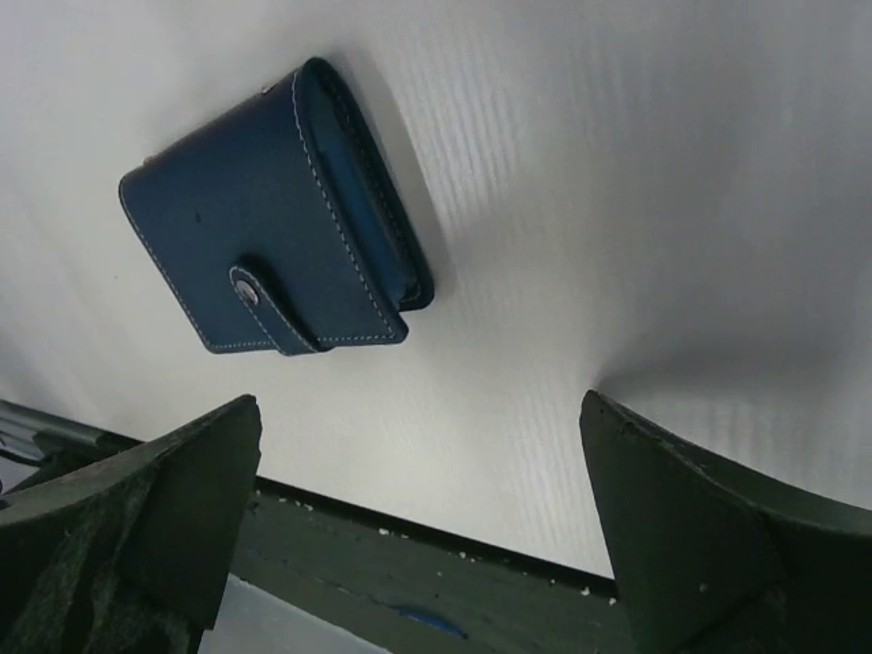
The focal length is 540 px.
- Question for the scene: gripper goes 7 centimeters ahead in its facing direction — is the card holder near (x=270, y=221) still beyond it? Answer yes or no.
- no
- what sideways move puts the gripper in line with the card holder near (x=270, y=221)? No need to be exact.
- 4 centimeters to the left
